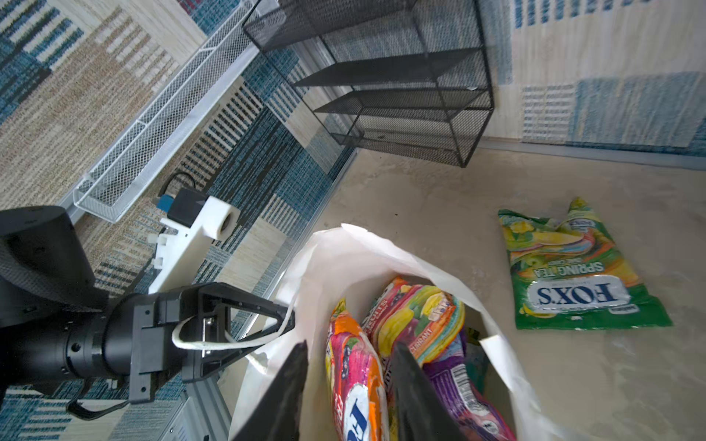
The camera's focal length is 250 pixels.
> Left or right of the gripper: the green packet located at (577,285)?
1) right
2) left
1)
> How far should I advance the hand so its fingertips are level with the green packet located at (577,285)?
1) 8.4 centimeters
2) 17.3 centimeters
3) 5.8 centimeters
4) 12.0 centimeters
2)
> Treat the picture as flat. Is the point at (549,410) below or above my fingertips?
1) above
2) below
2)
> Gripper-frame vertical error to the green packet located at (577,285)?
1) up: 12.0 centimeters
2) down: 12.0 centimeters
2)
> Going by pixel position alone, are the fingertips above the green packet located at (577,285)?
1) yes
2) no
2)
